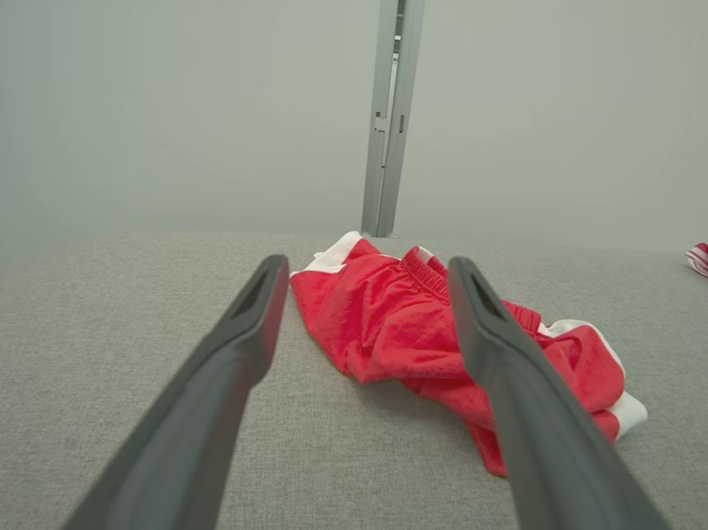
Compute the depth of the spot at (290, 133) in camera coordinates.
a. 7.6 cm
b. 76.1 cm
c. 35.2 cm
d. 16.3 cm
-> b.
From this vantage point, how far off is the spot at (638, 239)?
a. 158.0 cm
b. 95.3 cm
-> b.
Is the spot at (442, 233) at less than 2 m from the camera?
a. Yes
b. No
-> a.
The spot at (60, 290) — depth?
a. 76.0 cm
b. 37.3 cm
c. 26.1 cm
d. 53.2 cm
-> b.
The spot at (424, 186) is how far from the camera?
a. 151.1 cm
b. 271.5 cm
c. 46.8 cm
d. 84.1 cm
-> d.
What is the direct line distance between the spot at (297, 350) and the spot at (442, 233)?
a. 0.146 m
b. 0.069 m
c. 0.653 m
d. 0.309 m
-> c.
